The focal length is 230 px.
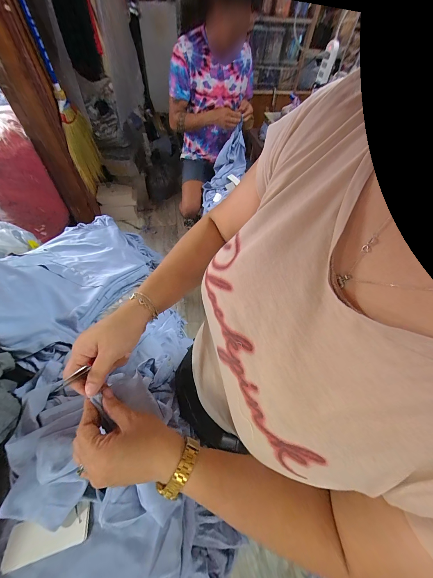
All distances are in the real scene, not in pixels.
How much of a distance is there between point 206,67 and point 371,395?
1515mm

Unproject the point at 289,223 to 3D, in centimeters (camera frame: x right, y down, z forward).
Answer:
(6.6, -5.8, 20.4)

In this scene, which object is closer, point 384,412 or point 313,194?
point 384,412

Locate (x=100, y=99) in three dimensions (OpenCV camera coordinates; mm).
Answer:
(-870, -1416, 1706)

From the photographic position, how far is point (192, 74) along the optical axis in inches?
43.77

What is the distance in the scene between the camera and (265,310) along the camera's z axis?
214 mm

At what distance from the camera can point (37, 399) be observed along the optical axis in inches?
16.45

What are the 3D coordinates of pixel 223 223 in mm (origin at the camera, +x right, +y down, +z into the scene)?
(11, -101, 350)

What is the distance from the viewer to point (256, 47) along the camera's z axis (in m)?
1.679

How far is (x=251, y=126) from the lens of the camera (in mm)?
1922

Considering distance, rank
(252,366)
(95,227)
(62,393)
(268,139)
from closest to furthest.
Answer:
(252,366) < (268,139) < (62,393) < (95,227)

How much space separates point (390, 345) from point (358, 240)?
0.077 metres

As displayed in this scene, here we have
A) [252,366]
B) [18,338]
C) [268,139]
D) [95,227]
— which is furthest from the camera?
[95,227]

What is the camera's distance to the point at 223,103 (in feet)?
4.026

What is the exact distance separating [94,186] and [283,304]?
203.1cm

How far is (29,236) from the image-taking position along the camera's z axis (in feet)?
3.490

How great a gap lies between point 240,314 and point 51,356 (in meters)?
0.553

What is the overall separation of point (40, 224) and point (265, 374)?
6.789 feet

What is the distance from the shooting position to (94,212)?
6.036 ft

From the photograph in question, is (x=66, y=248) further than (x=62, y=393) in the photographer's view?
Yes

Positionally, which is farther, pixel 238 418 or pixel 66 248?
pixel 66 248

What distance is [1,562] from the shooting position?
0.319 metres

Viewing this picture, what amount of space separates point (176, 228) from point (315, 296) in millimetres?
1976
